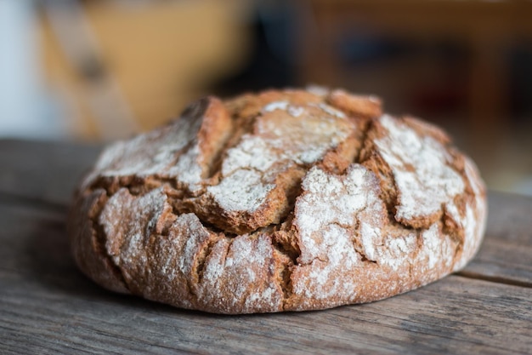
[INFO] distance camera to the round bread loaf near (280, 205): 52.8cm
